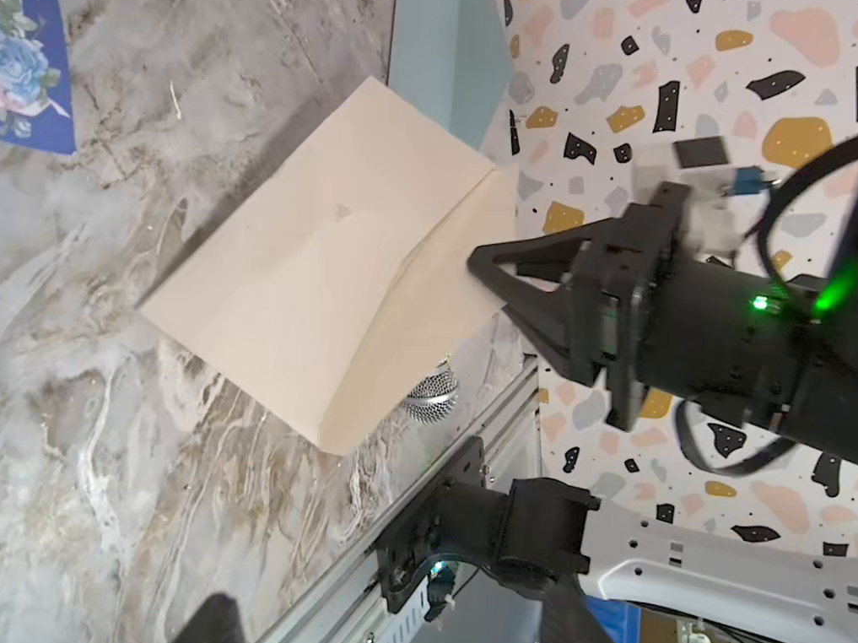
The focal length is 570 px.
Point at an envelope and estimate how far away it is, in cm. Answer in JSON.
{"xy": [322, 300], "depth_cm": 30.5}
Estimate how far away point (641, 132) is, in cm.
66.9
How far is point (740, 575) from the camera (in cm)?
39.2
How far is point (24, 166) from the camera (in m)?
0.24
